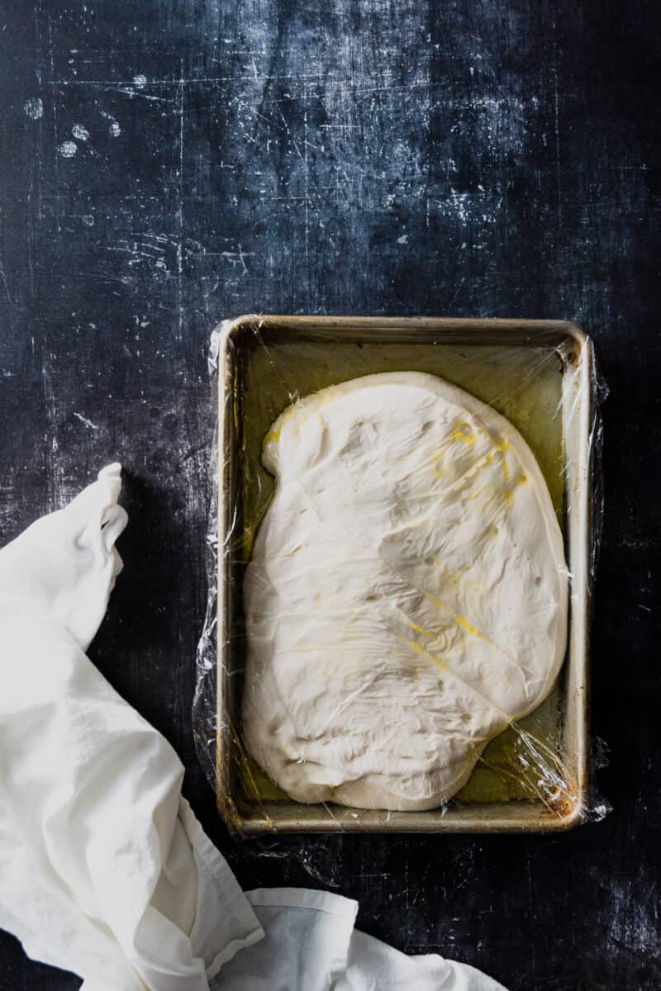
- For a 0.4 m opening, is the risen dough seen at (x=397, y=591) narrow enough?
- Yep.
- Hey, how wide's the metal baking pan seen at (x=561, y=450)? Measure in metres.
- My estimate is 0.240 m.
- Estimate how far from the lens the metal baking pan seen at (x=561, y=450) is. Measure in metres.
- 0.755 m from the camera.
